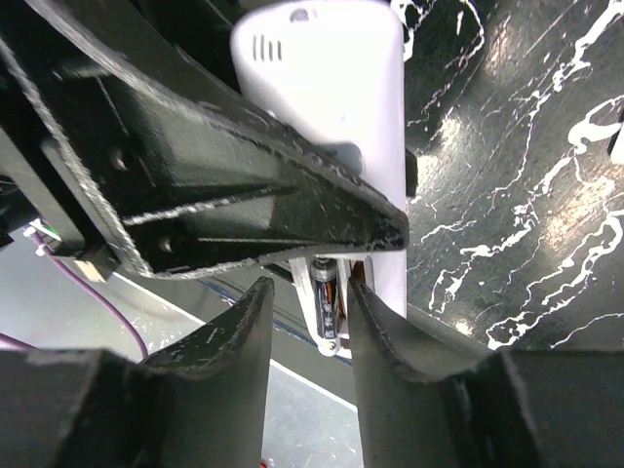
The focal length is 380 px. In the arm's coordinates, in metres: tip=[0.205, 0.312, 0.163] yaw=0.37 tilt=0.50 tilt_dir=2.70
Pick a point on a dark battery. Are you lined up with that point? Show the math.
Dark battery: pixel (324, 268)
Spot straight below the gripper: (311, 287)
Gap right in the image: about 0.006 m
Gap up in the image: about 0.013 m
Image right, in the arm's axes = (cos(yaw), sin(yaw)) = (cos(0.37), sin(0.37)) = (0.932, 0.362)
Image up, in the arm's axes = (-sin(yaw), cos(yaw)) = (-0.362, 0.932)
Move = gap right * image right + gap up * image up = 0.006 * (0.932, 0.362) + 0.013 * (-0.362, 0.932) = (0.001, 0.014) m
Goal = tip + move = (0.205, 0.312) + (0.001, 0.014) = (0.206, 0.326) m
Length of the move = sqrt(0.001^2 + 0.014^2) = 0.014 m
Lined up (within 0.02 m)? 0.014 < 0.02, so yes
